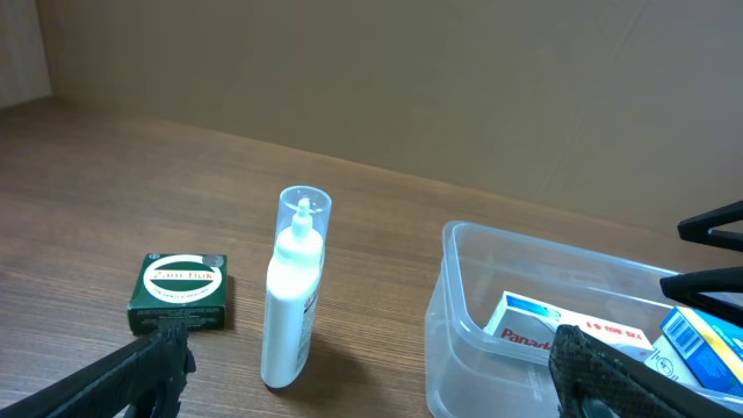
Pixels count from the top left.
**Question:** If the robot turns its camera a little to the left, does the container seen at (489,379) move toward the middle of the view?
**Answer:** no

**Question:** Does the dark green box seen at (179,295) fall inside the right half of the frame?
**Answer:** no

